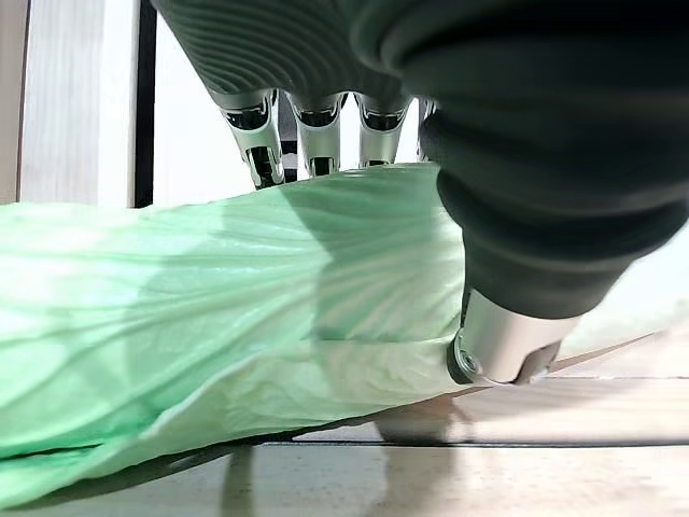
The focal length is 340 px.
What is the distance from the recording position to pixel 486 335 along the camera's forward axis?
0.082m

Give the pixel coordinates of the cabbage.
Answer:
(216, 291)

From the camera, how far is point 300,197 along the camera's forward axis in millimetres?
123

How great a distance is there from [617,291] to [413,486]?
11.1 cm

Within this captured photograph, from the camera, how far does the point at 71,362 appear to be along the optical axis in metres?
0.103

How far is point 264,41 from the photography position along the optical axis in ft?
0.210

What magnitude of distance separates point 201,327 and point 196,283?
15 mm

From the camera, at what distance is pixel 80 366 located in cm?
10.3

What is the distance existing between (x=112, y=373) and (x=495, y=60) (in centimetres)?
12.3

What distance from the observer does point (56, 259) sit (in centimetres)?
11.6

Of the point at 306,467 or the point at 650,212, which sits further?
the point at 306,467

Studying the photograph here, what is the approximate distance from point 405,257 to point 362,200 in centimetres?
2.6

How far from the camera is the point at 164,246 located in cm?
11.6

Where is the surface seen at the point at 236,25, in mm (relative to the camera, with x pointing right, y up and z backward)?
(-21, 47, -62)

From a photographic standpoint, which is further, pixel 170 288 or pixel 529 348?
pixel 170 288

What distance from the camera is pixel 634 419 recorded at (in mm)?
120

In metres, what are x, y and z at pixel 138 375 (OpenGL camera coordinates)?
(-0.065, -0.030, -0.104)

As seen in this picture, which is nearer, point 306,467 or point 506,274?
point 506,274
